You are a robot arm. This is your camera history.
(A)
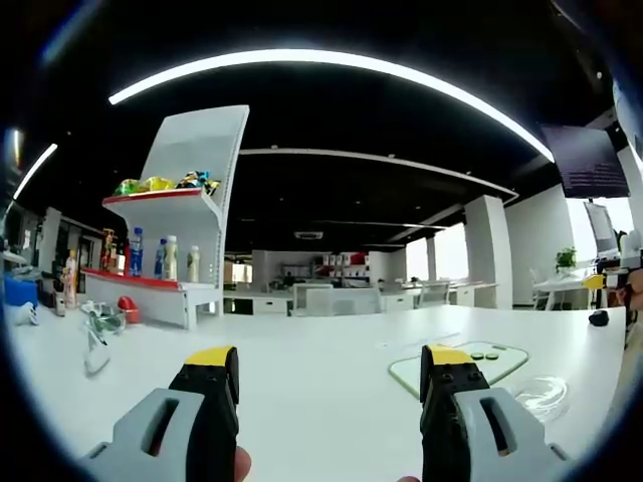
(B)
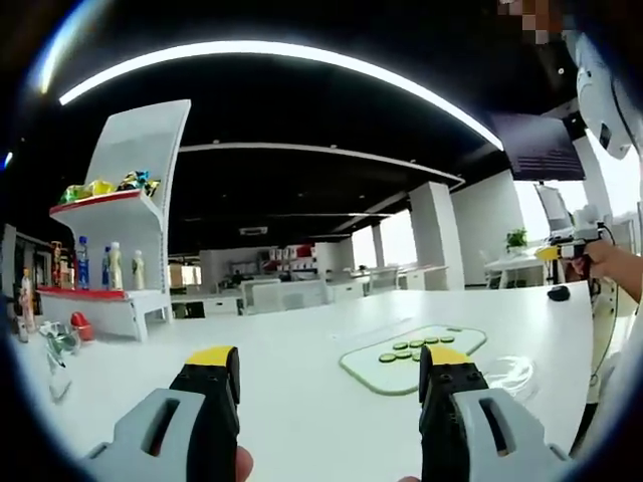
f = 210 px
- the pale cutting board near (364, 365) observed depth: 1 ft
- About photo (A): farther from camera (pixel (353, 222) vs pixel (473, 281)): pixel (353, 222)
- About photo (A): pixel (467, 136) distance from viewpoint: 7 ft
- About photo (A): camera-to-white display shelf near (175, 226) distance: 3 ft
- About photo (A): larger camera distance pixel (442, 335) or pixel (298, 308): pixel (298, 308)
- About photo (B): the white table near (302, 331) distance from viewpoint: 2 ft
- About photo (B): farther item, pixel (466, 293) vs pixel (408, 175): pixel (408, 175)
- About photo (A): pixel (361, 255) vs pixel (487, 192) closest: pixel (487, 192)
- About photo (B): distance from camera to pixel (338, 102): 7 ft
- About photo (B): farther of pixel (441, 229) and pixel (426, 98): pixel (441, 229)
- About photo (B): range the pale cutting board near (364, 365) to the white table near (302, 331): 1 ft
